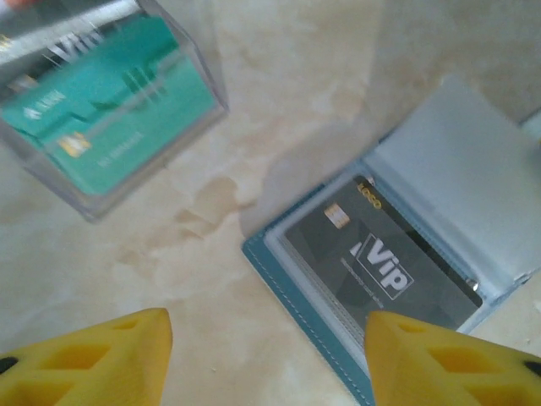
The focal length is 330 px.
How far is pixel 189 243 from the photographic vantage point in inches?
7.11

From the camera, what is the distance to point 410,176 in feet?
0.59

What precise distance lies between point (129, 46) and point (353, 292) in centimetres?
16.4

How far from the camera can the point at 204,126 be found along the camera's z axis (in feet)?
0.66

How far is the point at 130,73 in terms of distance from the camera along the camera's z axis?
17.0 cm

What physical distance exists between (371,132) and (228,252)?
111 millimetres

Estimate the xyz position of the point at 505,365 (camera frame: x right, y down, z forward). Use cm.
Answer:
(4.6, 3.0, 6.3)

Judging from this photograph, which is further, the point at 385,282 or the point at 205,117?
the point at 205,117

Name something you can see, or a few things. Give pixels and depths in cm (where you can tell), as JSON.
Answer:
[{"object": "black card", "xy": [380, 262], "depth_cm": 16.2}, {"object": "green card", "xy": [101, 110], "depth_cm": 16.8}, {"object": "clear box", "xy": [210, 80]}, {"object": "bare table", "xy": [254, 127], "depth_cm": 20.4}]

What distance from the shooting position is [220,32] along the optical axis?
231 millimetres

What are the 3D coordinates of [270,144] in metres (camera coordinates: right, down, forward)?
(0.003, -0.037, 0.200)

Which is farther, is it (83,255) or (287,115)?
(287,115)

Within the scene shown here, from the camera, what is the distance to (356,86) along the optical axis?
0.697 feet

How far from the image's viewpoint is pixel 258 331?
0.16 metres

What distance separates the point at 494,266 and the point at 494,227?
2.1 centimetres

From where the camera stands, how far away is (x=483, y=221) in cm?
17.2

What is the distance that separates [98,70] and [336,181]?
0.437ft

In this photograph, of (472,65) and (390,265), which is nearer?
(390,265)
